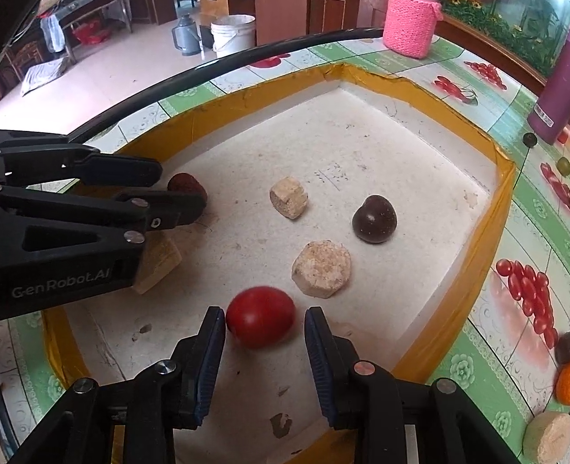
What depth would a depth sensor at the camera report for the red tomato at (259, 317)? Round it. -> 11 cm
What depth would a depth sensor at the camera report for the dark plum at (375, 219)? Round it. -> 15 cm
What depth would a depth sensor at the camera report for the spot at (161, 361)? Round it. -> 7 cm
What depth would a depth sensor at the camera report for the dark red date at (185, 184)? Round it. -> 16 cm
What depth would a depth sensor at the camera report for the spot at (347, 86)? Round it. -> 24 cm
What depth would a depth sensor at the camera report for the spot at (338, 91)? Round it. -> 25 cm
Estimate depth: the spot at (370, 59). Round it. -> 31 cm
Tell me how far into the scene the spot at (126, 163) sits, measured from the camera. Round it. -> 14 cm
